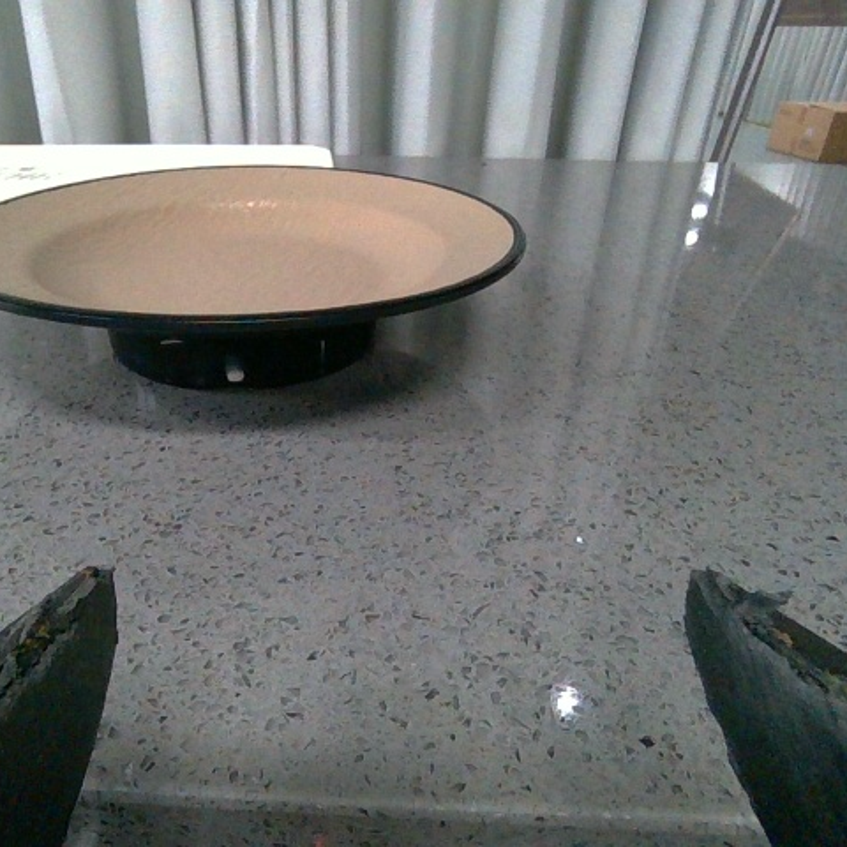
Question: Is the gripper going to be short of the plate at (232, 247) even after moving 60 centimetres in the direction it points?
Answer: No.

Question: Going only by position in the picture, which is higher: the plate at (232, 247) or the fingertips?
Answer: The plate at (232, 247).

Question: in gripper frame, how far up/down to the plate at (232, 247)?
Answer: 2.4 centimetres down.

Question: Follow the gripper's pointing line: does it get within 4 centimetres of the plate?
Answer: No.

